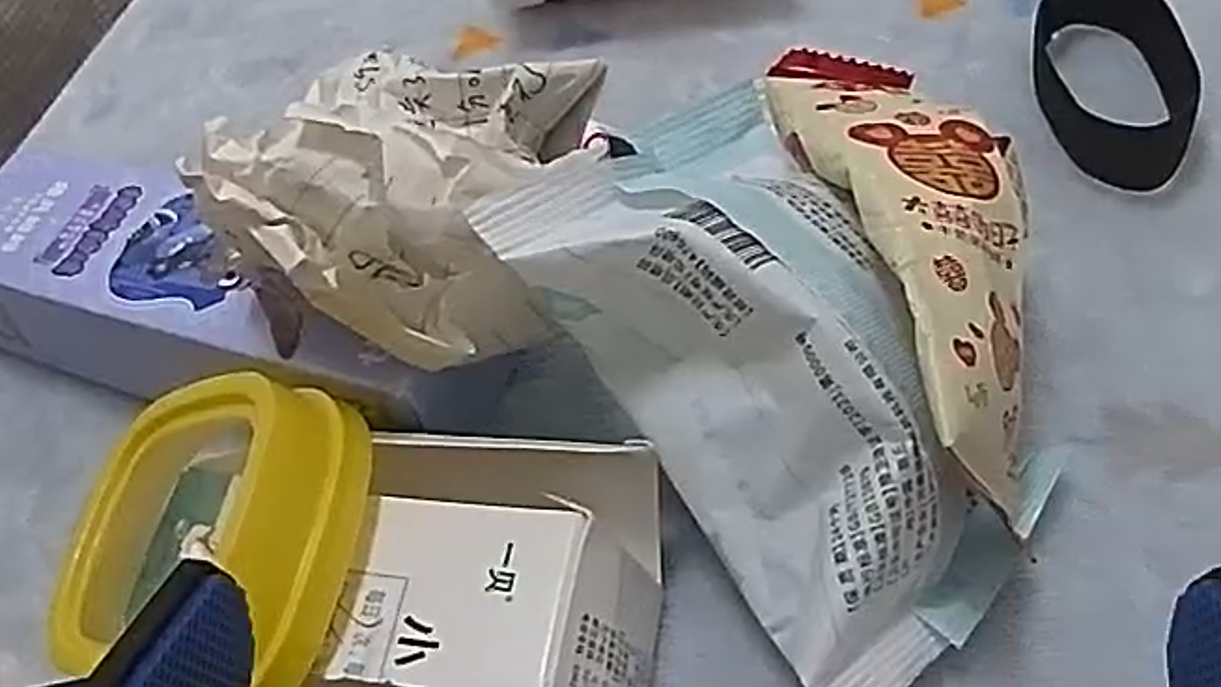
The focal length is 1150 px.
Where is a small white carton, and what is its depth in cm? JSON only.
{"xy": [499, 607], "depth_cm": 17.2}
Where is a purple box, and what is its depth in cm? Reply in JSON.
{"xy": [94, 271], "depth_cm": 22.7}
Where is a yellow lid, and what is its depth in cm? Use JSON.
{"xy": [249, 465], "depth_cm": 17.5}
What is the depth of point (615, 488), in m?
0.193
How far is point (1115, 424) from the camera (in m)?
0.216
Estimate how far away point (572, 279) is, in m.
0.184
